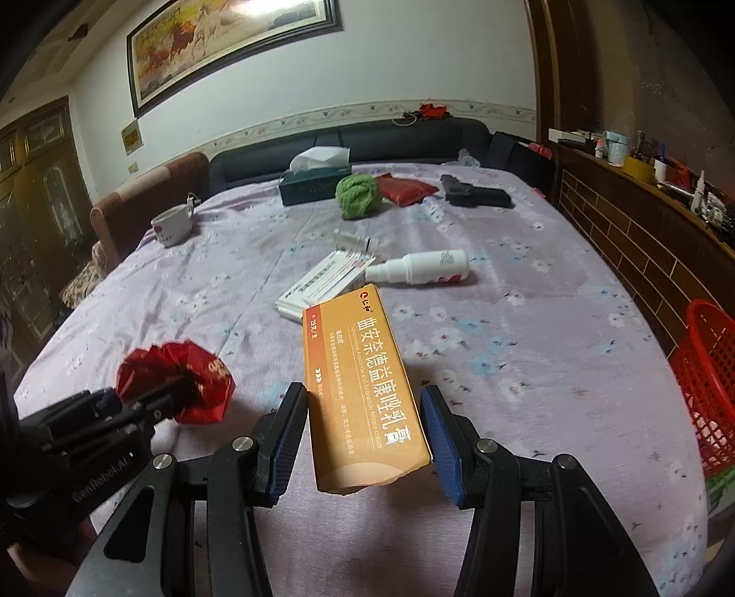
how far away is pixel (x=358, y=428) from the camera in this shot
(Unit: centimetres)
10.5 centimetres
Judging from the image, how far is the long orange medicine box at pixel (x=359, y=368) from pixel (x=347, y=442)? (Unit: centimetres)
3.4 centimetres
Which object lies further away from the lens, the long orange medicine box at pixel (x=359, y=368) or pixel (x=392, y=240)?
Pixel (x=392, y=240)
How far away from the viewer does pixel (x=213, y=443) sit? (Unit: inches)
6.2 inches
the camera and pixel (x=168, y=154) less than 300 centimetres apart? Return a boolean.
True
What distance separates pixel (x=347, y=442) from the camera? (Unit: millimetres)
102 millimetres
